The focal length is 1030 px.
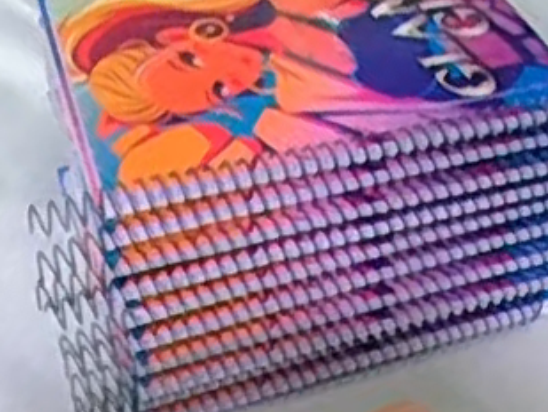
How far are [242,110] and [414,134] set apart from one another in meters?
0.067

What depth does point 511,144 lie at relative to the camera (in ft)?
1.325

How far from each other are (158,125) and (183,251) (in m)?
0.049

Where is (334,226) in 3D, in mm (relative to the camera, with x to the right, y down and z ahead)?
(23, 8, 397)

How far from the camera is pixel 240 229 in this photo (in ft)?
1.261

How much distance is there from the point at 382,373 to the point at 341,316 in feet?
0.142

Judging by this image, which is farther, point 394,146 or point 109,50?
point 109,50

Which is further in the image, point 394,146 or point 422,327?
point 422,327

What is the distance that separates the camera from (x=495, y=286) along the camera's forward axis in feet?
1.451

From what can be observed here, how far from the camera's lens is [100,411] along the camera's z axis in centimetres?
39.8

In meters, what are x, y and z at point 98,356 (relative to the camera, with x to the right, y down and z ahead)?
(-0.066, 0.057, 0.390)

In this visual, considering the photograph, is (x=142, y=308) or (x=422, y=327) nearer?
(x=142, y=308)

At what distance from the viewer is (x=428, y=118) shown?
0.395 meters

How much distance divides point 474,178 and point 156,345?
141 mm

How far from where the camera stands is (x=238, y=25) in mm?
443

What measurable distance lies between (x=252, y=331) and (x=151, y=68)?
11.3cm

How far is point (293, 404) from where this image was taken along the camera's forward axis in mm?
441

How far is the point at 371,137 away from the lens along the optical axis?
386mm

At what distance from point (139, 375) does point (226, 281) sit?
0.164 ft

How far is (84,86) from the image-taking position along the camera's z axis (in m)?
0.409

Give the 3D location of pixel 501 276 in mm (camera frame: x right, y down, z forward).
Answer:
(97, 30, 441)
